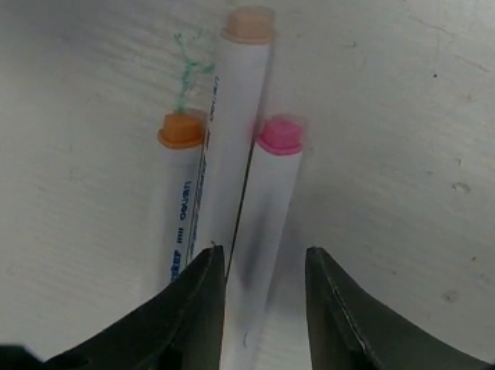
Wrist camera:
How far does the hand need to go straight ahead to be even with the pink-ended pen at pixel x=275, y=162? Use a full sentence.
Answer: The forward offset of the pink-ended pen at pixel x=275, y=162 from the gripper's fingertips along the approach axis is 20 mm.
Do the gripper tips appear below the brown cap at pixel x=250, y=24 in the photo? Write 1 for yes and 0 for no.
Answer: 1.
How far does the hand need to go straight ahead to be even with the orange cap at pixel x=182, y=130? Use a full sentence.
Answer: The forward offset of the orange cap at pixel x=182, y=130 from the gripper's fingertips along the approach axis is 26 mm.
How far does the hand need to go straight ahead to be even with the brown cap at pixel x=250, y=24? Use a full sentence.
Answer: The forward offset of the brown cap at pixel x=250, y=24 from the gripper's fingertips along the approach axis is 41 mm.
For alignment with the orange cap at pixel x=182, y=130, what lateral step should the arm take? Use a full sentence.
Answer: Laterally, the orange cap at pixel x=182, y=130 lies away from the gripper tips by 23 mm left.
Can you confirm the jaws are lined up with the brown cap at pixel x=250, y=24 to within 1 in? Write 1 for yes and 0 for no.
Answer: 0
